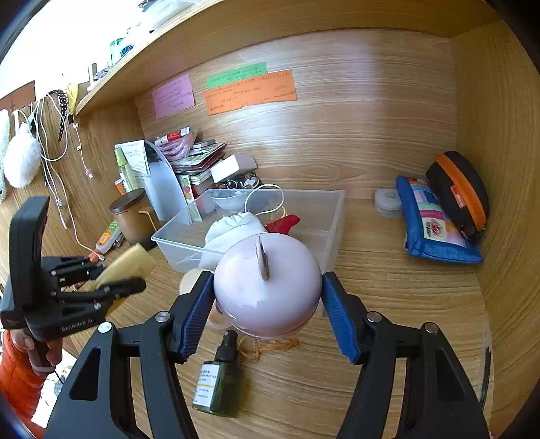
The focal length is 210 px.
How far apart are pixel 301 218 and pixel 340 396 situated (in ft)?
0.882

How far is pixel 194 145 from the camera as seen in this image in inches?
16.58

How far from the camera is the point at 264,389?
157 mm

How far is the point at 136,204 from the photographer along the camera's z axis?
0.345 meters

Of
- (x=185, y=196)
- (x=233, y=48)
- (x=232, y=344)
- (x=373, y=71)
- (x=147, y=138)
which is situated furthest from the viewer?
(x=147, y=138)

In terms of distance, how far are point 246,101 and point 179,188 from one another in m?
0.233

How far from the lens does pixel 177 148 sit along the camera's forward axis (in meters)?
0.394

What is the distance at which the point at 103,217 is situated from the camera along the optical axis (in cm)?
43.4

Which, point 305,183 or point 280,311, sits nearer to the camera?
point 280,311

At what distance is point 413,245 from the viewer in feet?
0.701

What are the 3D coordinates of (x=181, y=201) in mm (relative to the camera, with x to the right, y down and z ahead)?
(-187, -50, 431)

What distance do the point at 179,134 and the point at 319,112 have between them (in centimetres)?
30.7

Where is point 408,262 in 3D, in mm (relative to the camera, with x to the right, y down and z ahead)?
(205, 55, 247)

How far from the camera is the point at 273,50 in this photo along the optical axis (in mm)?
289

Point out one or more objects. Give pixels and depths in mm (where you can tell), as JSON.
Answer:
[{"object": "small round tin", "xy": [388, 203], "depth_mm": 333}, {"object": "bin", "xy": [334, 216]}, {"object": "blue pouch", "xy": [432, 223], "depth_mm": 212}, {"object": "round pink jar", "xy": [268, 287], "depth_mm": 95}, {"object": "black-orange case", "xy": [462, 196]}]

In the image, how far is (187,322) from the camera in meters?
0.071

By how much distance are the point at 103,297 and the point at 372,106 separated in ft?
1.529

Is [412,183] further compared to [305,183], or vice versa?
[305,183]
